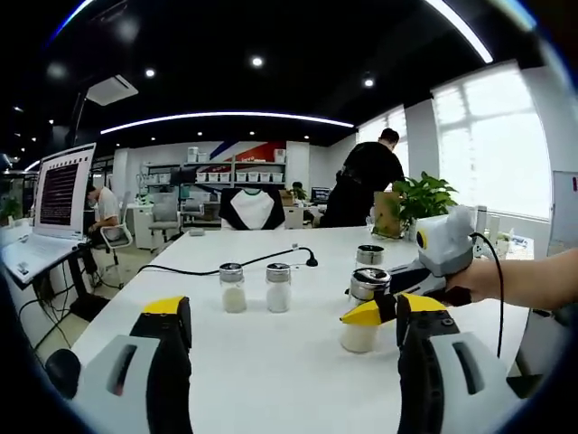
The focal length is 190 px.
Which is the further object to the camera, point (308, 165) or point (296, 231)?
point (308, 165)

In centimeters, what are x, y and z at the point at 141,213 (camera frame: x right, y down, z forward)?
(-251.3, -1.9, 233.4)

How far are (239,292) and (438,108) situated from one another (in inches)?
121.51

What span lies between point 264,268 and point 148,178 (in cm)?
562.7

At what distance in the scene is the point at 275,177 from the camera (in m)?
4.909

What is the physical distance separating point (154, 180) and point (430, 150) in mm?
6212

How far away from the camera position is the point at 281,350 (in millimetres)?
221

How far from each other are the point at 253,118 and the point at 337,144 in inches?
94.25

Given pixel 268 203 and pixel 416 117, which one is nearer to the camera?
pixel 268 203

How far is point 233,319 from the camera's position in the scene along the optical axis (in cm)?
28.5

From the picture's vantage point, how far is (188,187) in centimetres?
334.1

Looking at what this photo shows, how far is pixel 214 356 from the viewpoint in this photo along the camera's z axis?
189 mm

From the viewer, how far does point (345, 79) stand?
7.901 ft

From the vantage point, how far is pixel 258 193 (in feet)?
4.405

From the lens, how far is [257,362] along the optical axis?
0.193m

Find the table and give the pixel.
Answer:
[298, 380]

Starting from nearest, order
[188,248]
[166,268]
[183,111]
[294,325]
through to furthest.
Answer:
1. [294,325]
2. [166,268]
3. [188,248]
4. [183,111]

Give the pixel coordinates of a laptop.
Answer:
(50, 212)

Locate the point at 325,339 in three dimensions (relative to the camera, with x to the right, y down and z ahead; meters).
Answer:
(0.046, 0.192, 0.246)
